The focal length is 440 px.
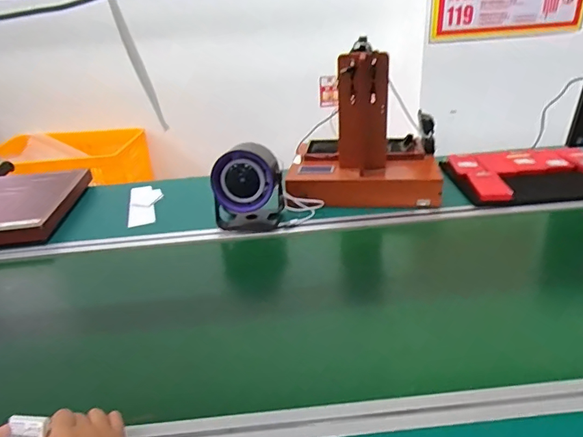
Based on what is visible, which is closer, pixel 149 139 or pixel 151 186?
pixel 151 186

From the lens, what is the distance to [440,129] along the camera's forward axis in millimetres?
1864

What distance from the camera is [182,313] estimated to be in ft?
2.79

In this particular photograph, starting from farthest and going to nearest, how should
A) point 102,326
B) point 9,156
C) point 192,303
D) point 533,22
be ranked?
1. point 9,156
2. point 533,22
3. point 192,303
4. point 102,326

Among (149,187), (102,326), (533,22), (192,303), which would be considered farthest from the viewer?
(533,22)

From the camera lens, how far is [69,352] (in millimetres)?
782

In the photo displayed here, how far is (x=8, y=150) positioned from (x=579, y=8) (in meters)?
2.54

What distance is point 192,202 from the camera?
106.5 centimetres

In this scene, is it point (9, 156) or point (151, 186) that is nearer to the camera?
point (151, 186)

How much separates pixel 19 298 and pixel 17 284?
1.17 inches

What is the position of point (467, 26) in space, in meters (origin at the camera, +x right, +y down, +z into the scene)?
(0.674, -0.737, 1.693)

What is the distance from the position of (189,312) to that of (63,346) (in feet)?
0.73

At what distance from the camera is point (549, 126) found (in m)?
1.07

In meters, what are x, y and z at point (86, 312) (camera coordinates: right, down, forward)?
(-0.348, 0.160, 0.752)

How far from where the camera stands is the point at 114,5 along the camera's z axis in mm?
695

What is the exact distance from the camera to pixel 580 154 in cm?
100.2

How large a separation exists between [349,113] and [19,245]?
72.7cm

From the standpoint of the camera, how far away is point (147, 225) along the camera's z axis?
96.5cm

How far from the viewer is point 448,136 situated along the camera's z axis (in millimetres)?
1865

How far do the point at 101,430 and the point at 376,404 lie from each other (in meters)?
0.28

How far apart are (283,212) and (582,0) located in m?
1.54

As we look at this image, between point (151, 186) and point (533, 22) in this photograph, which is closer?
point (151, 186)

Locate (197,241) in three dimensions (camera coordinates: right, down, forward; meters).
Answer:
(-0.190, 0.047, 0.891)
